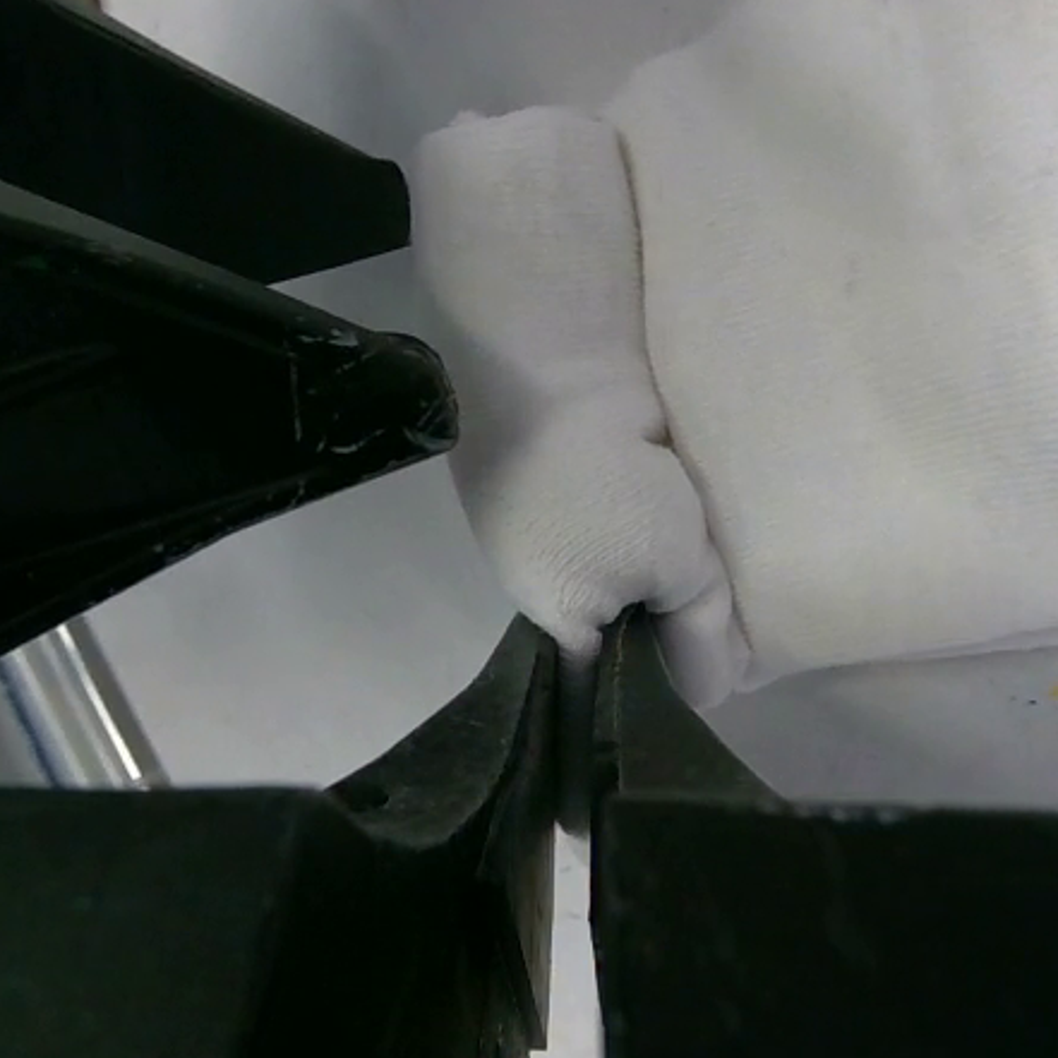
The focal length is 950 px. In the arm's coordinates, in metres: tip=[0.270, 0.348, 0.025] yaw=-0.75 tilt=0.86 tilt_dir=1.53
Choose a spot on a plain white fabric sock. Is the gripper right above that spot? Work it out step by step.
Plain white fabric sock: at (951, 291)
Spot straight below the gripper: (641, 595)
Offset right in the image ≈ 0.049 m
Offset up in the image ≈ 0.051 m
Image right, in the arm's axes = (cos(yaw), sin(yaw)) = (cos(-0.75), sin(-0.75)) = (0.732, -0.682)
Image up, in the arm's axes = (-sin(yaw), cos(yaw)) = (0.682, 0.732)
Move = offset right × image right + offset up × image up = 0.049 × (0.732, -0.682) + 0.051 × (0.682, 0.732) = (0.071, 0.004) m
Goal = tip + move = (0.270, 0.348) + (0.071, 0.004) = (0.341, 0.352) m
Length of the move = √(0.071² + 0.004²) = 0.071 m
Lined up (within 0.02 m)? 0.071 ≥ 0.02, so no
